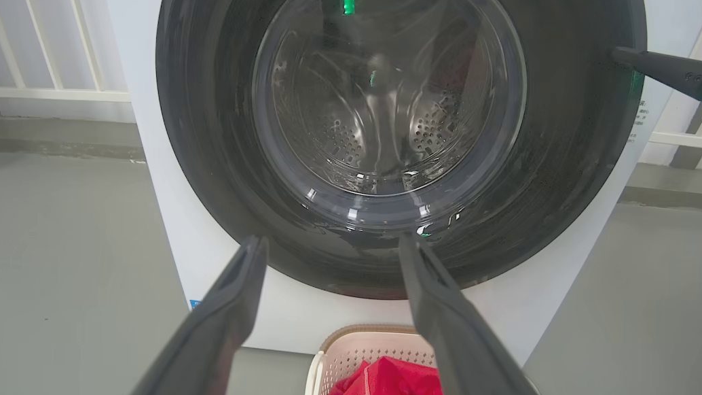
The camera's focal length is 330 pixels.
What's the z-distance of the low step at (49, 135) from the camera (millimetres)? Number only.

1222

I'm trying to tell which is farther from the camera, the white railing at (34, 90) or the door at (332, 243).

white railing

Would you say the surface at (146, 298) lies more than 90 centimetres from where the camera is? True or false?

False

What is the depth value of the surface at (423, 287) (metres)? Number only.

0.08

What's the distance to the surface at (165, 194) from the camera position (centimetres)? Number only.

44

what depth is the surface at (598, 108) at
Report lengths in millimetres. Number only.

310

